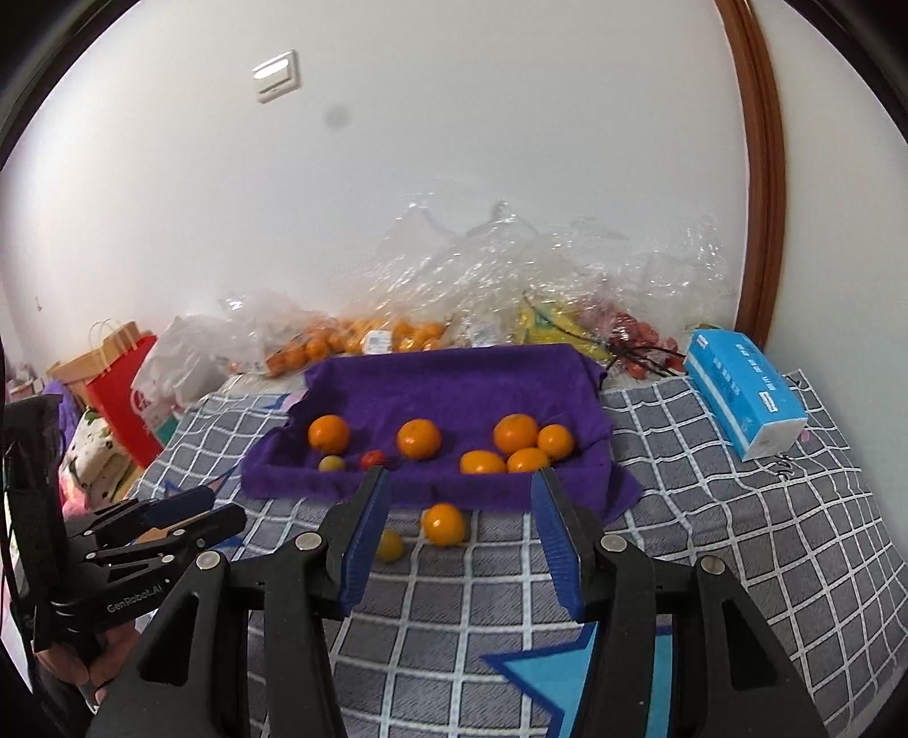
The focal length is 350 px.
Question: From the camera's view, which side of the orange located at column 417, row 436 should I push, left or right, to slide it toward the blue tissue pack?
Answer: left

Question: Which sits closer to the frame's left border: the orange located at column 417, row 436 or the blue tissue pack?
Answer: the orange

